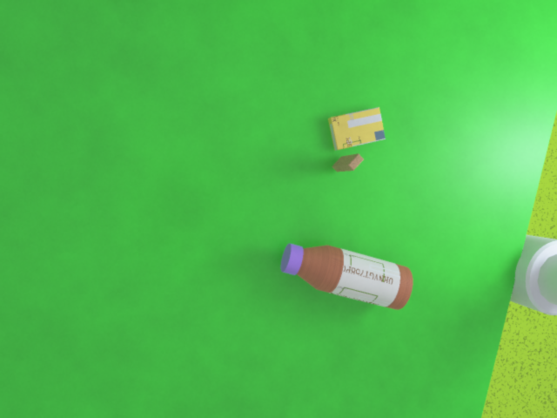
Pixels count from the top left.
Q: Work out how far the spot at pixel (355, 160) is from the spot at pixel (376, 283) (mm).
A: 125
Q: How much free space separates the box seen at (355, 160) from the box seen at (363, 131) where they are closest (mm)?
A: 8
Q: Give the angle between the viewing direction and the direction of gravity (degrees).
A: 12
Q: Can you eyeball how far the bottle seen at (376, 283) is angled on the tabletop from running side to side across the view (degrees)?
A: 16
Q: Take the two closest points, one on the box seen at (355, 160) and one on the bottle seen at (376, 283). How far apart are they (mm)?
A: 78
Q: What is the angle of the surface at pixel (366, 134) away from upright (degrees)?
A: 90
